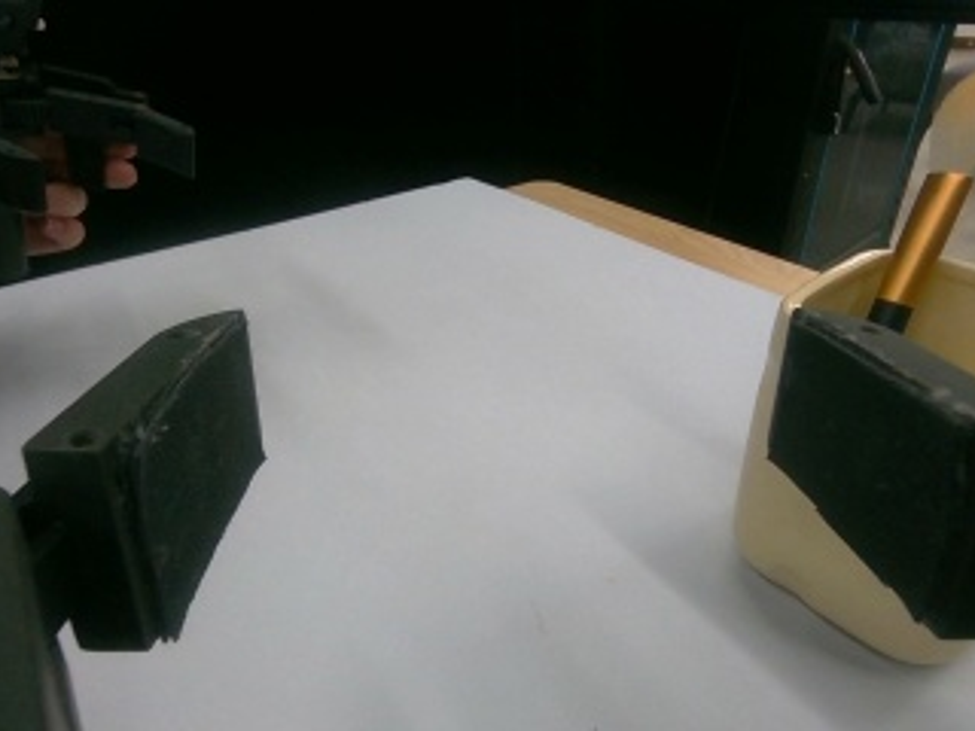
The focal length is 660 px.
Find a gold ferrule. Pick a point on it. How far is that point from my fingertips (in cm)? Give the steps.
Where the fingertips would meet: at (520, 403), depth ≈ 11.2 cm
Gold ferrule: at (946, 187), depth ≈ 22.0 cm
Forward = object depth − fingertip depth = 22.0 − 11.2 = 10.8 cm
Right of the fingertips ≈ 15.1 cm
Down from the fingertips ≈ -6.6 cm
Straight-line distance = √(forward² + right² + down²) = √(10.8² + 15.1² + (-6.6)²) = 19.7 cm
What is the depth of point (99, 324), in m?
0.462
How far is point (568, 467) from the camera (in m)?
0.313
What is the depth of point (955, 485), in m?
0.071
